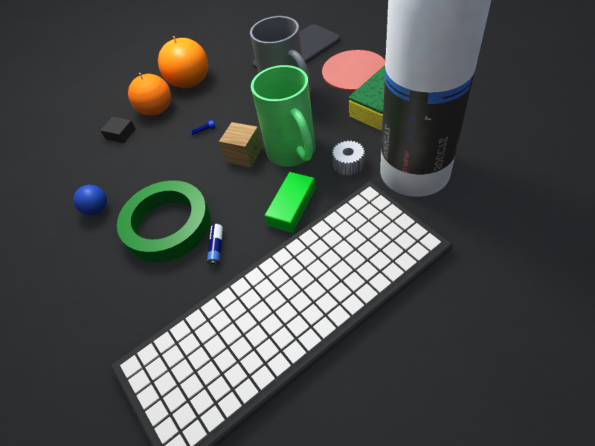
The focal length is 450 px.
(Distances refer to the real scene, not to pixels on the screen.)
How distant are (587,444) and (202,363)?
34.4 centimetres

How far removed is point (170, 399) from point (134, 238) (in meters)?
0.198

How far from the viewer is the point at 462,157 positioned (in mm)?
580

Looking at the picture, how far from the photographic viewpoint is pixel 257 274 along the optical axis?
0.490 meters

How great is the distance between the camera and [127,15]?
0.912 meters

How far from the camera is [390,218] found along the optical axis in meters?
0.515

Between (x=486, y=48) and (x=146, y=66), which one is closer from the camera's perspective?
(x=486, y=48)

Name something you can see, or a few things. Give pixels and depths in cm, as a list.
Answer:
- coaster (351, 69): 71.3 cm
- block (241, 144): 58.5 cm
- mug (285, 114): 53.6 cm
- battery (215, 244): 52.4 cm

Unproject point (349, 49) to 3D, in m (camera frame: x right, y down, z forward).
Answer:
(0.088, -0.292, 0.753)

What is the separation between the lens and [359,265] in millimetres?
485

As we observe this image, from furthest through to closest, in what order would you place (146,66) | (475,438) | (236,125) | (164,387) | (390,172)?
(146,66) → (236,125) → (390,172) → (164,387) → (475,438)

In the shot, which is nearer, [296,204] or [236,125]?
[296,204]

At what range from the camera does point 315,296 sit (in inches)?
18.35

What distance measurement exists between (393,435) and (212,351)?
18.6 centimetres

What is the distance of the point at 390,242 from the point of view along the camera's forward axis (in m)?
0.499

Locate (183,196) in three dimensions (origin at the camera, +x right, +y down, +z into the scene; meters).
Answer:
(-0.146, -0.034, 0.571)

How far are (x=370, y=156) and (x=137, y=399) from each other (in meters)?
0.399

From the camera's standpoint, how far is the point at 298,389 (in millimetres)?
428
